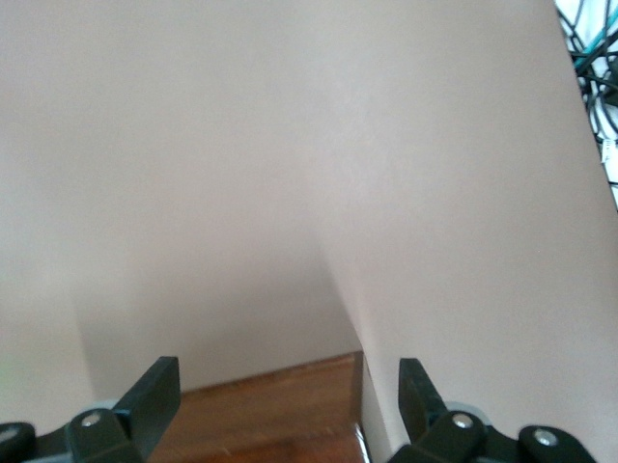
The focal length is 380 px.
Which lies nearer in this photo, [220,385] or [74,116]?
[220,385]

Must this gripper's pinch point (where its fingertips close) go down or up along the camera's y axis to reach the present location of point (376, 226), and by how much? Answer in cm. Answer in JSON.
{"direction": "up", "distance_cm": 7.5}

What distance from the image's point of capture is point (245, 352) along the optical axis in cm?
52.6

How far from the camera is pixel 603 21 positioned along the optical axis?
1.599 ft

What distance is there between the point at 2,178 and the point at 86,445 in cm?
67.2

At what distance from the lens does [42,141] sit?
57.9 centimetres

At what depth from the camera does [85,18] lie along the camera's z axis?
0.576 m

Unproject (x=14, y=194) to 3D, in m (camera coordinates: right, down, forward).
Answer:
(-0.467, -0.065, 0.582)

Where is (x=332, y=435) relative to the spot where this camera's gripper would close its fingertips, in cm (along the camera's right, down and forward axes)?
(2.6, 9.4, 12.7)

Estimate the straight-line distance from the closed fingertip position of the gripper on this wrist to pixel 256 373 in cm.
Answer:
38.8

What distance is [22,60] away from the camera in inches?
23.11

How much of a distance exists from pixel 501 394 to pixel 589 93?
16.18 inches

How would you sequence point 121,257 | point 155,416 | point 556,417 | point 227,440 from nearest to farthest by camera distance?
point 155,416 → point 227,440 → point 556,417 → point 121,257

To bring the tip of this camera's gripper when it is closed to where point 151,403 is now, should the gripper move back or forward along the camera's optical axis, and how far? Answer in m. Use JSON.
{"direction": "back", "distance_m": 0.040}

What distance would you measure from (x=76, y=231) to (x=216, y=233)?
0.224m

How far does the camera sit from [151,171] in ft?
1.817

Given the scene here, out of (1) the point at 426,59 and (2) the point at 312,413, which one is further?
(1) the point at 426,59

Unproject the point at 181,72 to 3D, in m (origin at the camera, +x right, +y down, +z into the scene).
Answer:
(-0.195, -0.242, 0.553)

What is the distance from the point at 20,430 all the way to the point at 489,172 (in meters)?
0.521

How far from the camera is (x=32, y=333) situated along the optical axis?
57.1 cm

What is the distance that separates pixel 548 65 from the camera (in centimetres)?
48.9

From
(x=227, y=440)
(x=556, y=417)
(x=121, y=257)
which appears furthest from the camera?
(x=121, y=257)

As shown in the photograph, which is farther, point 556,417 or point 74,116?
point 74,116

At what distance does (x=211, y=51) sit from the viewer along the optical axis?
1.797ft

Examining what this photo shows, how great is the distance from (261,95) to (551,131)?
1.298 ft

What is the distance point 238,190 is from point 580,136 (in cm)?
46.2

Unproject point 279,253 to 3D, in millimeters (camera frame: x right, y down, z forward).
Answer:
(-45, 24, 525)
